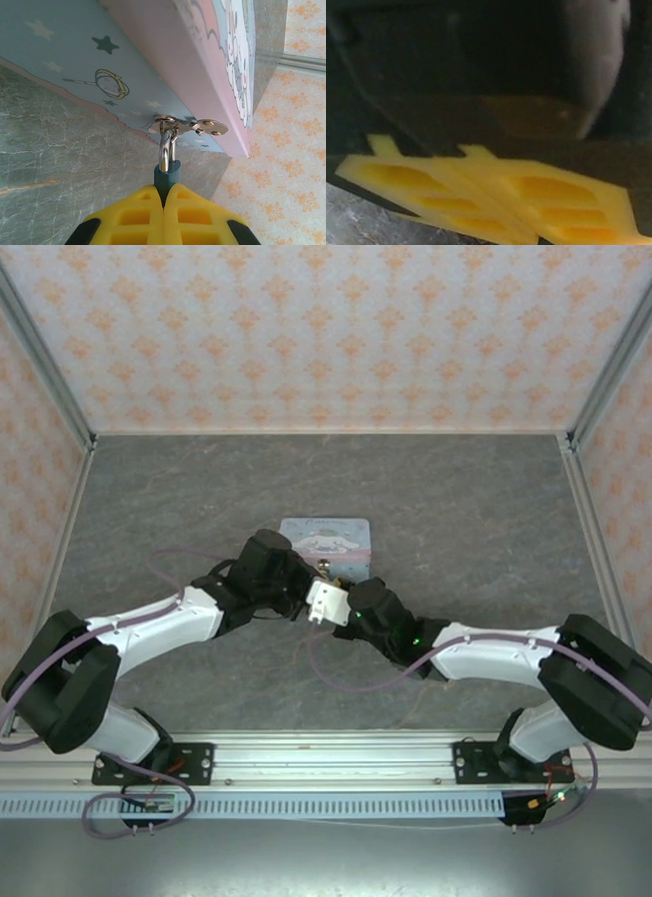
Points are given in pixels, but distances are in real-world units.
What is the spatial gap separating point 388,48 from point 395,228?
16.4 cm

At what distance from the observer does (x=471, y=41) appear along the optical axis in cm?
3.5

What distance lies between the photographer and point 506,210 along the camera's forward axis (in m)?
0.067

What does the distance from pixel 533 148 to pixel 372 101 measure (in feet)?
0.050

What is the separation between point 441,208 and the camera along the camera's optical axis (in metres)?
0.070

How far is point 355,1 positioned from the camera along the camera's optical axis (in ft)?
0.115

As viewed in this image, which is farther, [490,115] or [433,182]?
[433,182]

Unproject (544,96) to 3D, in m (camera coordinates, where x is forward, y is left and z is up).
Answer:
(0.036, -0.004, 0.002)

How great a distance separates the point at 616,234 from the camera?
0.068 meters

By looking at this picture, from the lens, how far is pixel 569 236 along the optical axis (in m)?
0.075

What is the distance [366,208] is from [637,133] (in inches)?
6.52

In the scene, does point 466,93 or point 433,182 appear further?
point 433,182

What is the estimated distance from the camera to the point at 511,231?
80 mm

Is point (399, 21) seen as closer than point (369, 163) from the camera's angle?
Yes

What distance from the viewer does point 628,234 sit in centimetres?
6.6

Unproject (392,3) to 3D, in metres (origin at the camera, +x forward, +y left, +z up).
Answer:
(0.034, 0.007, 0.008)

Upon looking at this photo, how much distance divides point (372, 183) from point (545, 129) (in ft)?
0.103

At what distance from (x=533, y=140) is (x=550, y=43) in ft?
0.039

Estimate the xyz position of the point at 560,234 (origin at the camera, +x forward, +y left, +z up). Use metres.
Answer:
(0.074, -0.012, -0.018)

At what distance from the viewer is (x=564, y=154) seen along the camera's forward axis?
4.3 centimetres
